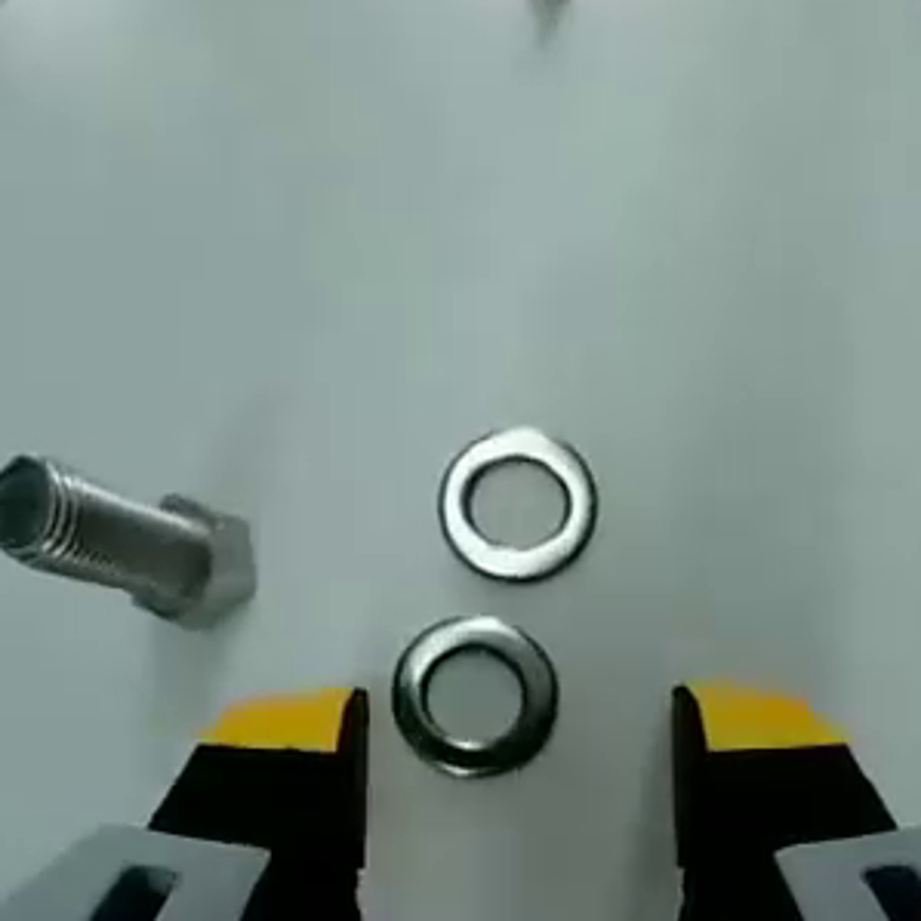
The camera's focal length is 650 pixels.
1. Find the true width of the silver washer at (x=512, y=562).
3.6 centimeters
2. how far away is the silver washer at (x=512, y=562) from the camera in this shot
14.4 centimeters
